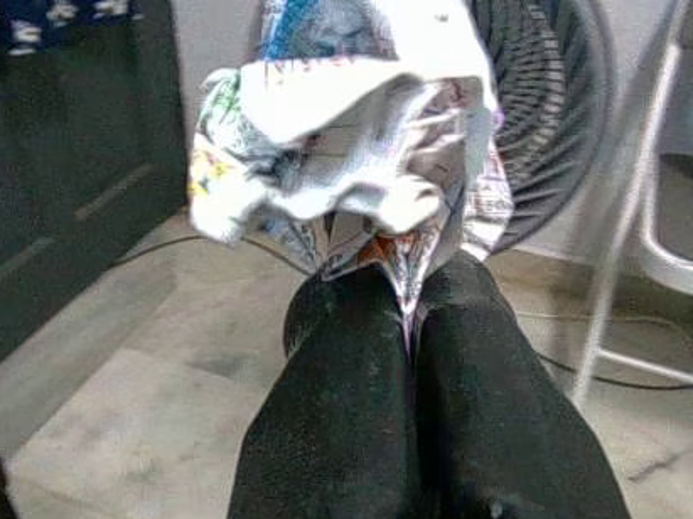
Prompt: Say which is more distant from the camera: the point at (x=221, y=422) or the point at (x=531, y=369).
A) the point at (x=531, y=369)
B) the point at (x=221, y=422)
Response: B

Prompt: Okay, the point at (x=139, y=423) versus the point at (x=407, y=324): which one's closer to the camera?
A) the point at (x=139, y=423)
B) the point at (x=407, y=324)
Response: B

Prompt: Looking at this photo, what's the depth of the point at (x=366, y=169)?
A) 1 centimeter
B) 8 centimeters
C) 2 centimeters
D) 4 centimeters
Response: B

